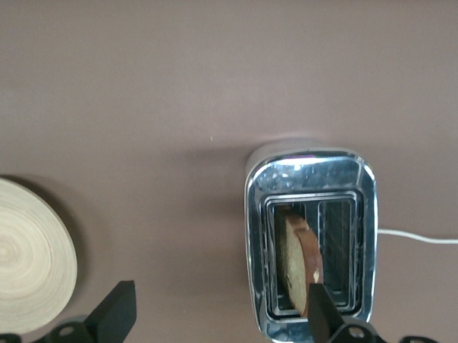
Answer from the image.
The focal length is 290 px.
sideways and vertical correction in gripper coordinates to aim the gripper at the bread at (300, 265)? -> 7.2 centimetres right, 4.6 centimetres down
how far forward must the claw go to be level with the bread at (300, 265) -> 14.5 centimetres
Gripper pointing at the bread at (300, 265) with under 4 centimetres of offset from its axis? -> no
